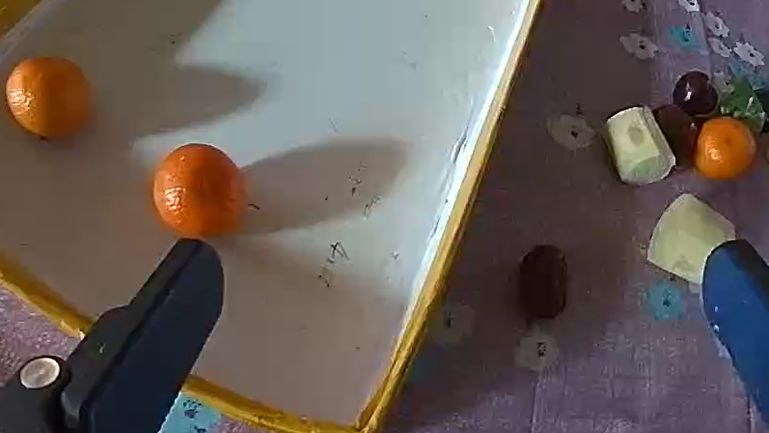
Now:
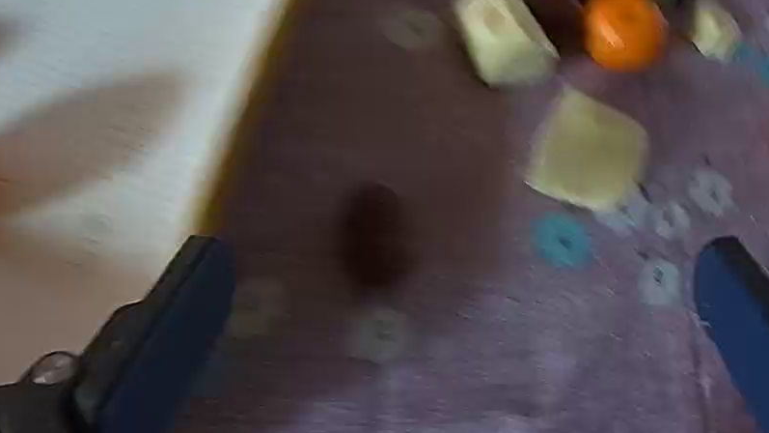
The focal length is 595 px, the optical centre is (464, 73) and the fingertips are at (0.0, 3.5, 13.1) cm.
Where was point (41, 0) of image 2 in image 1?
[276, 62]
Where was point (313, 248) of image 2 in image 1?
[496, 286]
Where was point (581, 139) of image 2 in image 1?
[686, 228]
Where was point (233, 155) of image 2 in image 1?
[464, 215]
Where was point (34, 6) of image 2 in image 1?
[269, 66]
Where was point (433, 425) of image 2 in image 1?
[567, 420]
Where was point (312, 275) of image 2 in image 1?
[494, 305]
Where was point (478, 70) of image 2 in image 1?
[618, 169]
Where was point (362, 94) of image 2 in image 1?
[535, 178]
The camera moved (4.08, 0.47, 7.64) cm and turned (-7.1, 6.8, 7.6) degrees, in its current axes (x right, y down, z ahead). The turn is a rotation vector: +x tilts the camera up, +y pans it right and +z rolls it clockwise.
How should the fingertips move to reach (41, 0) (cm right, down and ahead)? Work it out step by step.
Match in image 1: (276, 62)
Lens distortion: too large to triangulate
Estimated depth: about 18.4 cm
Right of the camera: about -16.2 cm
Down from the camera: about -2.8 cm
From the fingertips = (right, down, depth) - fingertips = (-16.2, -2.8, 18.4) - (0.0, 3.5, 13.1) = (-16.2, -6.3, 5.3) cm
Between the fingers? no
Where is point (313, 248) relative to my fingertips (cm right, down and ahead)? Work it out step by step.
Match in image 1: (496, 286)
Lens distortion: too large to triangulate
Estimated depth: about 17.4 cm
Right of the camera: about -4.7 cm
Down from the camera: about 5.4 cm
From the fingertips = (right, down, depth) - fingertips = (-4.7, 5.4, 17.4) - (0.0, 3.5, 13.1) = (-4.7, 1.9, 4.3) cm
Between the fingers? no
